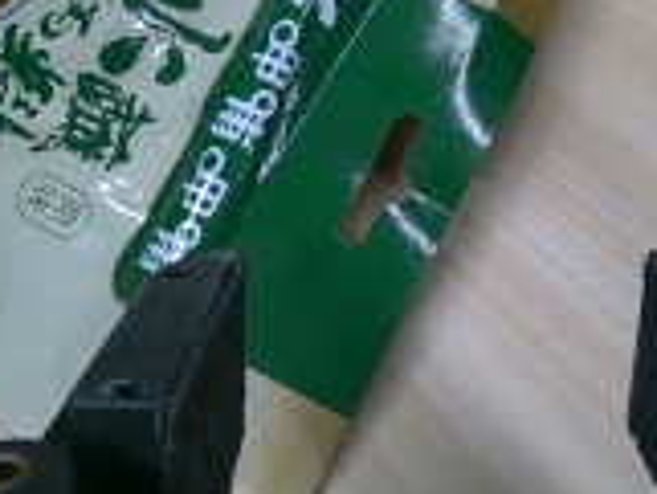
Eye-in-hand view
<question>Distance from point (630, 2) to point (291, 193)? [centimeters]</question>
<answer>About 7.8cm</answer>
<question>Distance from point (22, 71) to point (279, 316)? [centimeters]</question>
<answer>About 7.6cm</answer>
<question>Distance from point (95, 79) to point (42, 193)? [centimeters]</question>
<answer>About 2.4cm</answer>
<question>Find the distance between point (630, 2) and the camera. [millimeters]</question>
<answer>About 173mm</answer>
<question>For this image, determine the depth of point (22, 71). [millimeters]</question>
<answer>About 178mm</answer>
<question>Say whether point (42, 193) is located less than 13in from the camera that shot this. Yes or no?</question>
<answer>Yes</answer>
